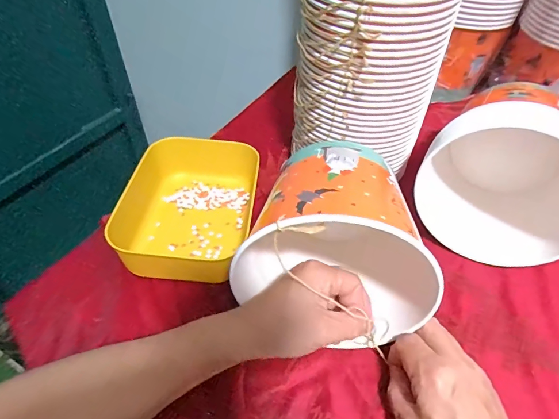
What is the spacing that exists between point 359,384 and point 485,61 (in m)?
0.587

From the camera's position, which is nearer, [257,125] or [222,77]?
[257,125]

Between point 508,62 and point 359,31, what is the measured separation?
0.413m

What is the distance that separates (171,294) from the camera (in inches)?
14.38

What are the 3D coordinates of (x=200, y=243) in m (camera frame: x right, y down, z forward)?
(-0.093, 0.040, 0.422)

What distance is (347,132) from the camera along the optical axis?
42.6cm

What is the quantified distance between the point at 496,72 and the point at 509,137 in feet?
0.870

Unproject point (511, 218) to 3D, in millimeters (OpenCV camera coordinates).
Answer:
(310, 11, 481)

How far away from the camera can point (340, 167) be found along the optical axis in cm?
31.0

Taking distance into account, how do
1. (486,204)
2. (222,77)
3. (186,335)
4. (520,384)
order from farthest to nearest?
1. (222,77)
2. (486,204)
3. (520,384)
4. (186,335)

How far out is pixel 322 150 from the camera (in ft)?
1.125

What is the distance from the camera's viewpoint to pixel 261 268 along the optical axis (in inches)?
13.64

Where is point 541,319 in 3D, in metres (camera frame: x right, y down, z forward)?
(0.272, 0.114, 0.373)

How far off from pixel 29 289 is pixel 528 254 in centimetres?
52.2

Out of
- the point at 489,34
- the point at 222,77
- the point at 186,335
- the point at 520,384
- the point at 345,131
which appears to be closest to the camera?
the point at 186,335

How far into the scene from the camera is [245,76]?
0.919 m

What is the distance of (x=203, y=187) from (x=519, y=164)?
0.410 metres

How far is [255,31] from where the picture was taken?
90.7cm

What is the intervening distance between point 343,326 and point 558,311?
0.264 m

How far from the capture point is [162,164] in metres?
0.461

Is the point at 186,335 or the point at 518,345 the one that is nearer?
the point at 186,335

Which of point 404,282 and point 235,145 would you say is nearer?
point 404,282

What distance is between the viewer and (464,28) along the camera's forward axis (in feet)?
1.908
